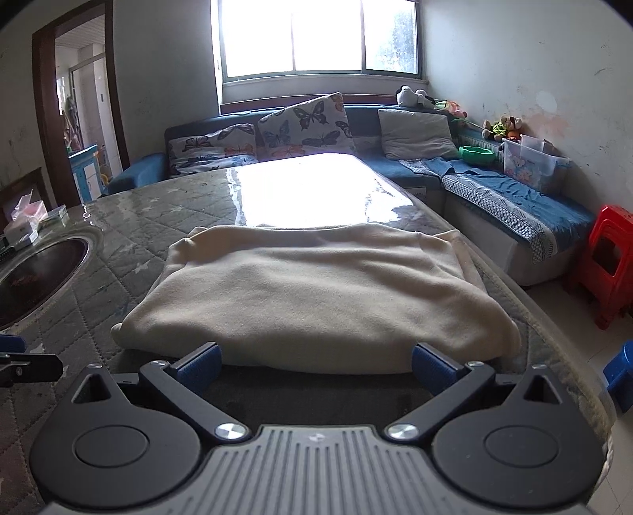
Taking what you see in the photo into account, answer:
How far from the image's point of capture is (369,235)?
0.852ft

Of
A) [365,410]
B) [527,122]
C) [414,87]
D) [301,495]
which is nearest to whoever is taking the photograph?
[301,495]

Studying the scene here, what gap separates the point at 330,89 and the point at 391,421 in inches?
113.20

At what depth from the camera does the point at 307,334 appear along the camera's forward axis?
0.168 m

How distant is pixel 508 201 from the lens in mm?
1191

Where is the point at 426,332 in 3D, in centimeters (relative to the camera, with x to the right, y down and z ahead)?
(6.5, 3.4, 16.6)

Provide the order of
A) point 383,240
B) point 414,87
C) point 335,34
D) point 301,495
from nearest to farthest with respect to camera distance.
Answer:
1. point 301,495
2. point 383,240
3. point 335,34
4. point 414,87

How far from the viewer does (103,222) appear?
1.333 feet

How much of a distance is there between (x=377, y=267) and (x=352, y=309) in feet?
0.170

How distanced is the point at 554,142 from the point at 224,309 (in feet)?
6.867

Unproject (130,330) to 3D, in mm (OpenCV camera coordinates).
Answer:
(-127, 38, 169)

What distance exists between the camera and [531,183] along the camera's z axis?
4.414ft

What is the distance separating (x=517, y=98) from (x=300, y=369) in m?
2.312

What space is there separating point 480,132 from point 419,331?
2.288 metres

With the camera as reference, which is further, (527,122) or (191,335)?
(527,122)

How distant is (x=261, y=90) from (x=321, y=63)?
0.665 metres

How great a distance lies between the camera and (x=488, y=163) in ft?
5.357

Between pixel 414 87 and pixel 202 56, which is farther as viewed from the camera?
pixel 414 87

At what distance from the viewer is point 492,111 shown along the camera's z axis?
1.738 m

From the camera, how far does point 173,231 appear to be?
1.133 feet

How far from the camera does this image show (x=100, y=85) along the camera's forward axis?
273.2 centimetres

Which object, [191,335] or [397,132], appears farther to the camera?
[397,132]

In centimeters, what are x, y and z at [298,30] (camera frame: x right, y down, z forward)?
(-17.7, -230.8, 206.0)
